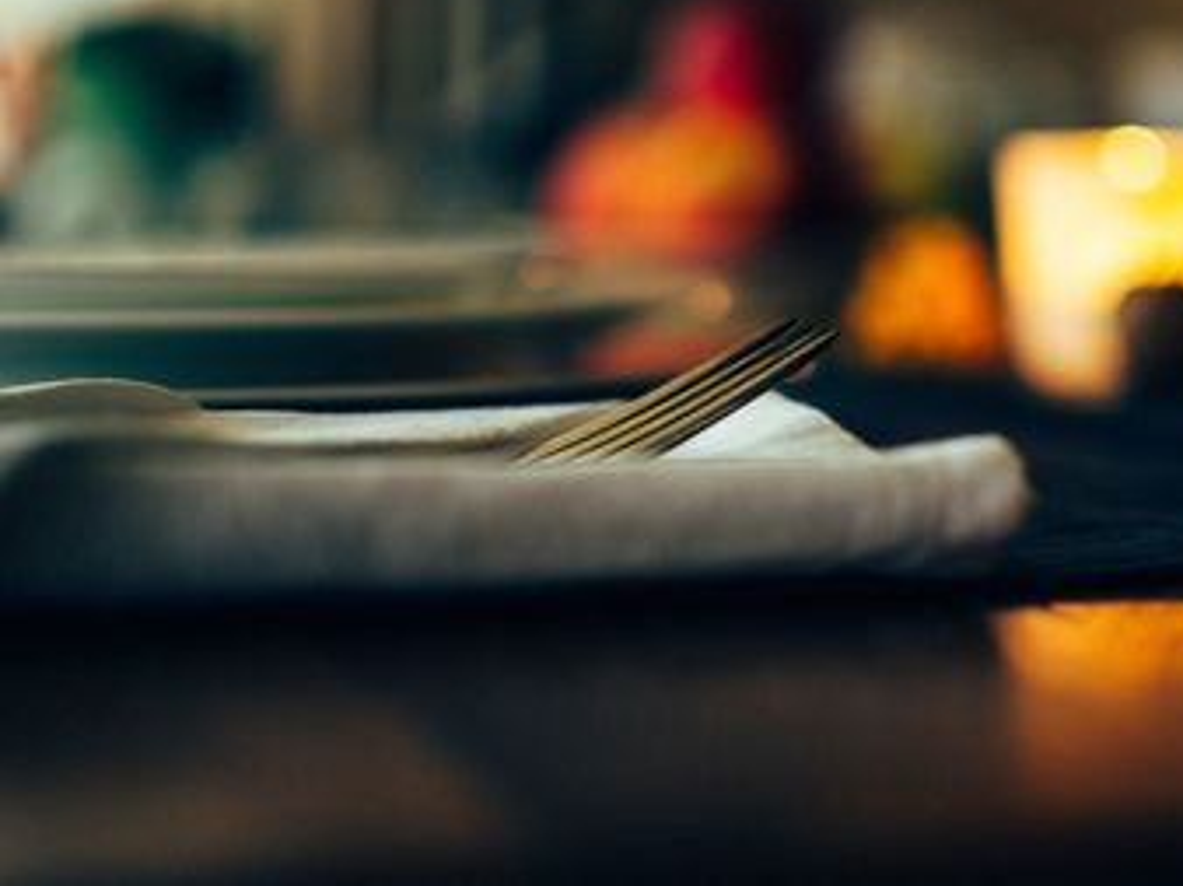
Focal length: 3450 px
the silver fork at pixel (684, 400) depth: 0.642 meters.
